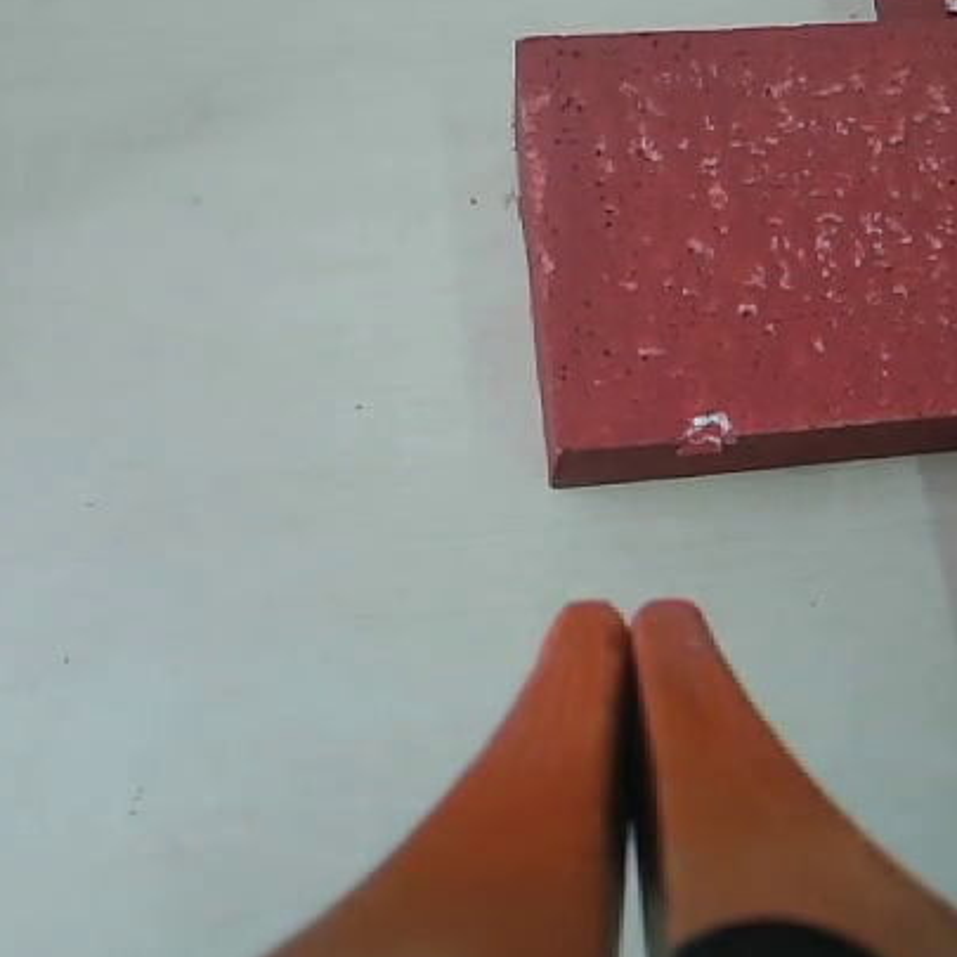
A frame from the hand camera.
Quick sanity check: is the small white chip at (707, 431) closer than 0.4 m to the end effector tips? yes
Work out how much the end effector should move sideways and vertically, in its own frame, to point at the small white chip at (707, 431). 0.022 m right and 0.044 m down
